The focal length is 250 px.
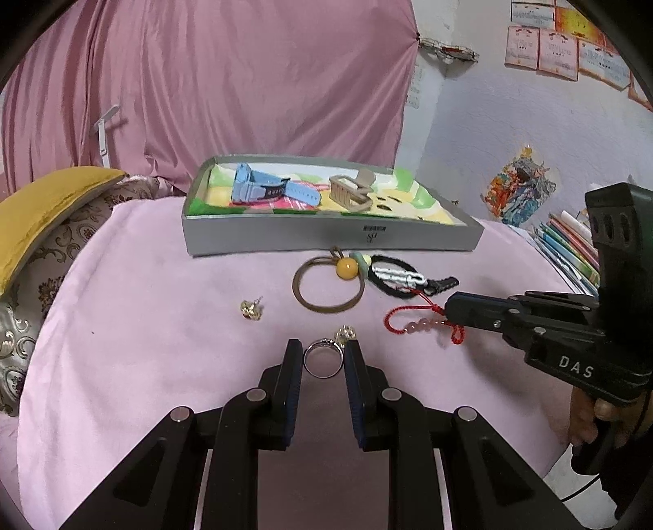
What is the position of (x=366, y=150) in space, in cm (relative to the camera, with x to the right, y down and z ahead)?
(22.5, -68.6, 115.2)

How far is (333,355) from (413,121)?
142.8 centimetres

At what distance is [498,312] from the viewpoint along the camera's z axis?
12.4 cm

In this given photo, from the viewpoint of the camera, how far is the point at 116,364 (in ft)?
0.35

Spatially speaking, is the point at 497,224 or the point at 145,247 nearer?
the point at 145,247

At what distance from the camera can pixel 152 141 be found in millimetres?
837

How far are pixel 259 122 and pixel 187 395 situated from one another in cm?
118.8

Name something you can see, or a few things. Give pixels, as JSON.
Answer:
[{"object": "silver ring", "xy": [323, 359]}]

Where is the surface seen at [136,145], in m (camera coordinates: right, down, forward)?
(-0.892, -0.661, 0.814)

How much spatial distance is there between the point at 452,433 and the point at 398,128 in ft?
4.57

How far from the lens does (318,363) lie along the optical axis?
0.12 meters

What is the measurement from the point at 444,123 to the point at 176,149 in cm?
138.2

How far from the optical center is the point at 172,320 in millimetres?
141

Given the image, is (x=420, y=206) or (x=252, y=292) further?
(x=420, y=206)

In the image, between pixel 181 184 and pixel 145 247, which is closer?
pixel 145 247

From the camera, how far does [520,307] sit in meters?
0.13

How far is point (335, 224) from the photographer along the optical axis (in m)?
0.20

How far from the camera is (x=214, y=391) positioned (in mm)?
115
